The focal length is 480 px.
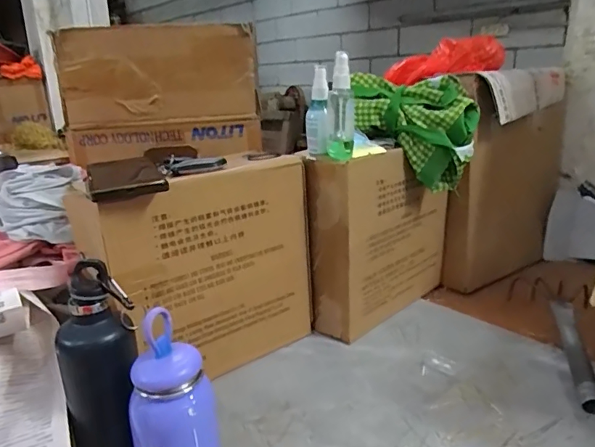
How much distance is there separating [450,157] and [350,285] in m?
0.244

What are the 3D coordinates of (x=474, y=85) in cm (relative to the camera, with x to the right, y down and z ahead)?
(28.9, -22.5, 77.9)

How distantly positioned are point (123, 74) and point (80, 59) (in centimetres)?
7.4

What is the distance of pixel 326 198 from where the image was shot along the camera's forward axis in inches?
26.00

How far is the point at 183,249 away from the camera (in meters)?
0.579

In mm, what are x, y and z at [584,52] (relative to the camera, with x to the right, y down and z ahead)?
(575, -342, 958)

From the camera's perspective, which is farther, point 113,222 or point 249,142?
point 249,142

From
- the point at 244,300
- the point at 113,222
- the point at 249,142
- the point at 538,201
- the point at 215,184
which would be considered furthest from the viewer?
the point at 538,201

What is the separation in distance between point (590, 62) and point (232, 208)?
2.662 ft

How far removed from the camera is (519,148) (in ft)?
2.931

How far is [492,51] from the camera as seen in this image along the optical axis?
83.1cm

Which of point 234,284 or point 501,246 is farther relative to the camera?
point 501,246

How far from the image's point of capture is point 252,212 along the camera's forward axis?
24.73 inches

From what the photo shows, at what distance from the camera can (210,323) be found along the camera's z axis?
2.066 feet

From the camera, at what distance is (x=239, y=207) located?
0.612 meters

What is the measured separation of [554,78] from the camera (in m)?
0.917

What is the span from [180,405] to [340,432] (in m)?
0.215

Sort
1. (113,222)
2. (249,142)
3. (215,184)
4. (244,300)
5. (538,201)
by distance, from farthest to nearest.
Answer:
(538,201)
(249,142)
(244,300)
(215,184)
(113,222)

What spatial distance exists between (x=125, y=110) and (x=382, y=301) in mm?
532

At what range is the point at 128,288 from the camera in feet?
1.782

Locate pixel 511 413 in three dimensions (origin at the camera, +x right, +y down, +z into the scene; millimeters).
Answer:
(247, 220, 553)

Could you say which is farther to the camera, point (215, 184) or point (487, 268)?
point (487, 268)

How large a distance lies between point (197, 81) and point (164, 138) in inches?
4.38
